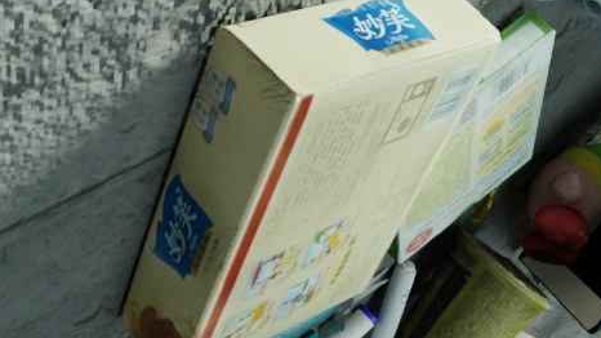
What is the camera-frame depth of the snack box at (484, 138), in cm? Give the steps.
Opposite edges: (535, 13), (406, 259)
Physical size across the view ≈ 18.5 cm
Size in the image = √((535 - 406)² + (259 - 13)²) = 278 px
Focal length ≈ 1180 px
Distance from the camera = focal length × physical size / size in the image = 1180 × 18.5 / 278 = 78.5 cm
